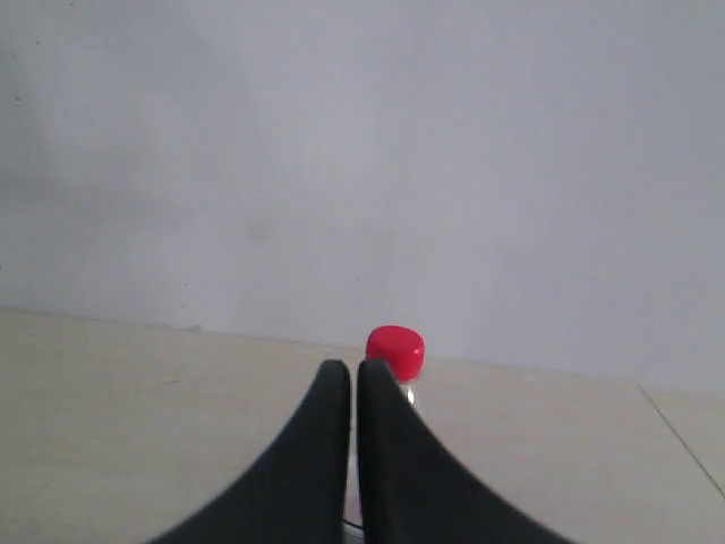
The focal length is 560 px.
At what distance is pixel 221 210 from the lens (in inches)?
27.18

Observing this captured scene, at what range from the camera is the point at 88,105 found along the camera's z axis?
65.0 cm

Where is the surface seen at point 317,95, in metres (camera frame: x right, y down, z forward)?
(-0.048, -0.171, 0.626)

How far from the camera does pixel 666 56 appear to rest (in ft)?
1.908

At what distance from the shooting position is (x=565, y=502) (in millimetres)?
528

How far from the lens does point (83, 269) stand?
0.740 metres

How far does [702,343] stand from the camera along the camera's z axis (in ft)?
2.348

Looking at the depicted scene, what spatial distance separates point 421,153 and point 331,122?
109 mm

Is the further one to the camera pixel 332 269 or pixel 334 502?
pixel 332 269

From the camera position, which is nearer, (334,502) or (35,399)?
(334,502)

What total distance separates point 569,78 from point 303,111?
0.291 m

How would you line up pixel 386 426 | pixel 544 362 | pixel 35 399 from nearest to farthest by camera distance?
pixel 386 426
pixel 35 399
pixel 544 362

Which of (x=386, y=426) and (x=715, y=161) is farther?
(x=715, y=161)

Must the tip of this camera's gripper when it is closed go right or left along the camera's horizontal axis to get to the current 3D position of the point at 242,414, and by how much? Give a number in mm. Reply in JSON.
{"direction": "left", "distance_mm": 127}

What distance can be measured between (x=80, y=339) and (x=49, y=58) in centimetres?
34.1

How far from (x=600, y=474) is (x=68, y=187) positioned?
0.686 metres

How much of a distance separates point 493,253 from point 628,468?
0.270m

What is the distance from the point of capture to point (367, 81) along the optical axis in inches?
24.21

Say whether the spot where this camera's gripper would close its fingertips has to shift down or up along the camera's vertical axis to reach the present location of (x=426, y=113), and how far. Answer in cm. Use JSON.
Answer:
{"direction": "up", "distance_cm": 18.2}

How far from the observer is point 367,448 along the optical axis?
0.088m

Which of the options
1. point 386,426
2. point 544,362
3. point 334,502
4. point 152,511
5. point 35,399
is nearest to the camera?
point 334,502

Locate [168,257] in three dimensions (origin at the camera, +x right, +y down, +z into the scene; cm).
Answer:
(-24.9, 1.2, 72.5)

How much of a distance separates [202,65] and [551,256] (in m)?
0.463

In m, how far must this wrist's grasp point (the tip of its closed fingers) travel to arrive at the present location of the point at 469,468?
0.487

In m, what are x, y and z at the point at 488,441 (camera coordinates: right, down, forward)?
(0.137, 0.207, 0.602)

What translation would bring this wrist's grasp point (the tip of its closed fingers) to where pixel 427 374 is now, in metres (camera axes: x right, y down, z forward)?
(0.087, 0.130, 0.600)

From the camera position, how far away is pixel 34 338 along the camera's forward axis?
0.711 metres
